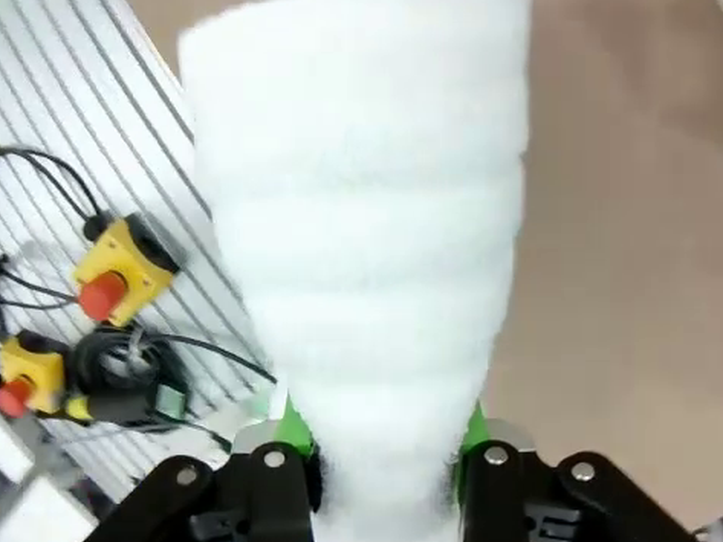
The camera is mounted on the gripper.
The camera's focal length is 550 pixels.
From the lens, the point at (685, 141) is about 11.7 inches away.
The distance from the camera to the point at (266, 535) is 3.4 inches.
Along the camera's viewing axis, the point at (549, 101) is 11.9 inches out.
